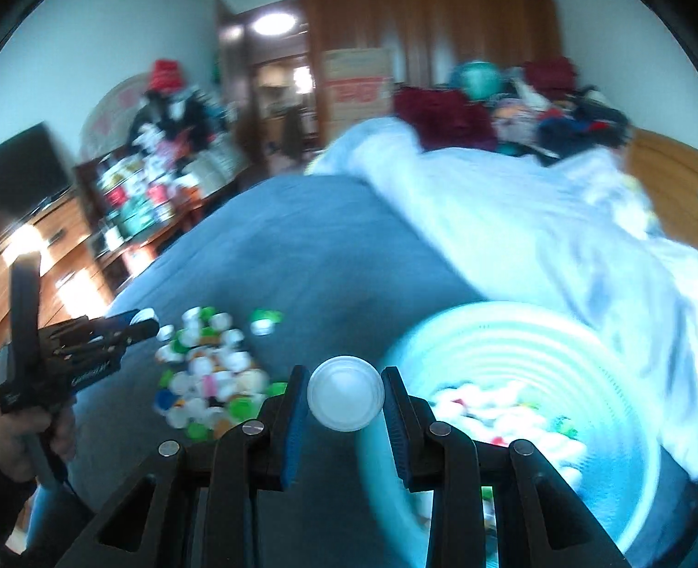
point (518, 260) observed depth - 522 mm.
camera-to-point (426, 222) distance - 653 mm.
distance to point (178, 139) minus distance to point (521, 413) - 1095 mm.
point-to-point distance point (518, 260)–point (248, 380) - 548 mm.
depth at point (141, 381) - 359 mm.
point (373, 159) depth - 928 mm.
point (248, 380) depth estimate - 332 mm.
